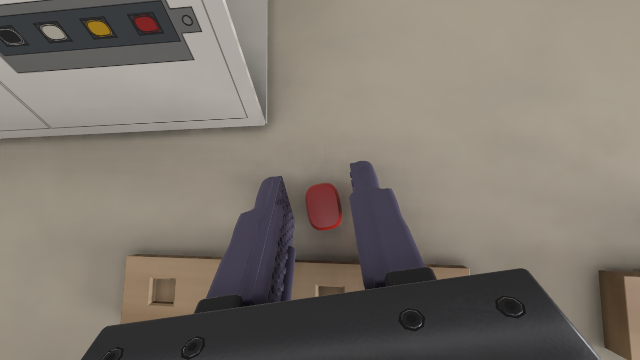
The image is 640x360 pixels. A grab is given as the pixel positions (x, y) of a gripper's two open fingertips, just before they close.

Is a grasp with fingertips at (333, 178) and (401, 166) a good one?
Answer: No

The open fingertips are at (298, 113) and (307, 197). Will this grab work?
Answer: No

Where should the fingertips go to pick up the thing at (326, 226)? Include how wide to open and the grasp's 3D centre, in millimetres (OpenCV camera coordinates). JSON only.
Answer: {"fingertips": [[292, 209], [360, 205]], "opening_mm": 40, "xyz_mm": [4, 16, 177]}

